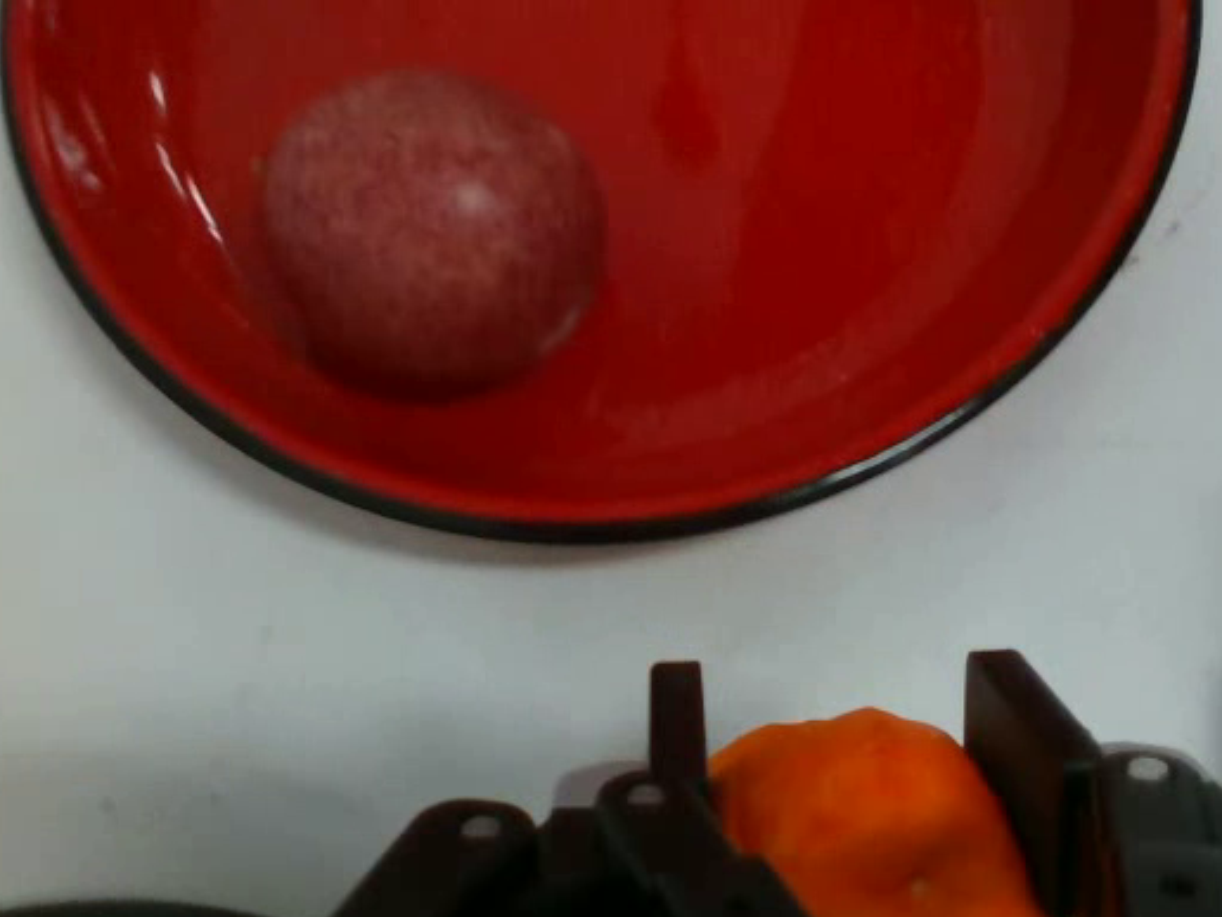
Operator: Passing an item from the spot of the orange fruit located at x=882, y=830 to the spot of the reddish ball, which image direction does it move: left or right?
Robot: left
Operator: A scanner reads this picture one horizontal line at a time, beginning with the top line. Which of the reddish ball or the orange fruit located at x=882, y=830 does it reach first?
Robot: the reddish ball
Operator: Does reaching the reddish ball with the camera take a longer move than reaching the orange fruit located at x=882, y=830?
Robot: yes
Operator: For a loop over y counting down from height-1 in top-left-origin pixel coordinates, which is reached first, the reddish ball or the orange fruit located at x=882, y=830?
Robot: the orange fruit
Operator: Counting sideways only, which of the reddish ball or the orange fruit located at x=882, y=830 sits farther from the right side of the frame?
Robot: the reddish ball
